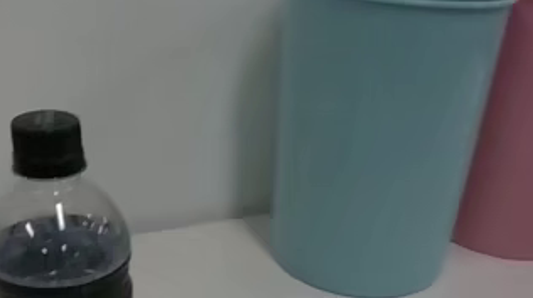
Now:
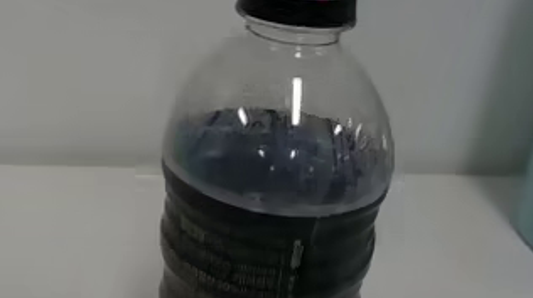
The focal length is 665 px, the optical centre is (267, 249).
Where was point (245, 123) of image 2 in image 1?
[31, 234]
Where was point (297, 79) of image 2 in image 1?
[59, 204]
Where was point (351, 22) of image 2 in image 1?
[84, 166]
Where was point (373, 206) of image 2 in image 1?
[120, 268]
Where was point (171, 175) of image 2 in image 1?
out of view
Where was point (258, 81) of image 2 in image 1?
[33, 211]
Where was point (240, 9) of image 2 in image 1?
[15, 171]
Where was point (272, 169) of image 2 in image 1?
[52, 259]
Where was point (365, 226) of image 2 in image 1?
[119, 281]
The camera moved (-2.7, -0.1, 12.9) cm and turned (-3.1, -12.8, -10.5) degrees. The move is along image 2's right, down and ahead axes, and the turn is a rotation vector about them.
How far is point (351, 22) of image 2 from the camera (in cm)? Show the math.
In image 1: (84, 166)
Lens distortion: small
Corrected for the turn = (84, 166) rotated by (3.1, 12.8, 10.5) degrees = (256, 115)
Shift in x = 256 - 351 = -95 px
Pixels from centre = 256 - 267 = -11 px
Depth = (focal length · move right - pixels from centre · move ahead) / shift = (665 · (-2.7) - (-11) · 12.9) / (-95) = (-1795.5 - (-141.9)) / (-95) = -1653.6 / (-95) = 17.4 cm
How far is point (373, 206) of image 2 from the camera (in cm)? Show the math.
In image 1: (120, 268)
Lens distortion: small
Corrected for the turn = (120, 268) rotated by (3.1, 12.8, 10.5) degrees = (272, 219)
Shift in x = 272 - 373 = -101 px
Pixels from centre = 272 - 267 = 5 px
Depth = (focal length · move right - pixels from centre · move ahead) / shift = (665 · (-2.7) - 5 · 12.9) / (-101) = (-1795.5 - 64.5) / (-101) = -1860 / (-101) = 18.4 cm
